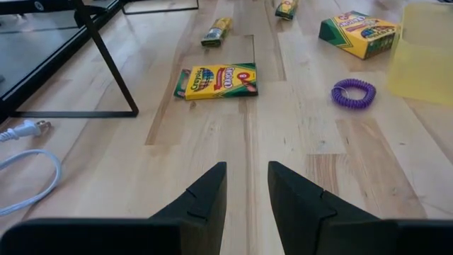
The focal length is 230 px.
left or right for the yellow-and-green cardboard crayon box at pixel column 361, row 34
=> The side of the gripper that the yellow-and-green cardboard crayon box at pixel column 361, row 34 is on is the right.
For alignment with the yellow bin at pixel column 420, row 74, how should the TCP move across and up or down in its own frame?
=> To center the yellow bin at pixel column 420, row 74 on the tool axis, the gripper moves 197 millimetres right and 28 millimetres up.
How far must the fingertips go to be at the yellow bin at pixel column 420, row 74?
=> Measured at the fingertips, my distance to the yellow bin is 253 millimetres.
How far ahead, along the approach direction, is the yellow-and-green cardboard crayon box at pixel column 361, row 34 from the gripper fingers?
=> To be level with the yellow-and-green cardboard crayon box at pixel column 361, row 34, the gripper must still advance 269 millimetres.
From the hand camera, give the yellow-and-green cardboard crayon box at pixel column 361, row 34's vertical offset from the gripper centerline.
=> In the wrist view, the vertical jog that puts the tool tip in line with the yellow-and-green cardboard crayon box at pixel column 361, row 34 is 73 millimetres up.
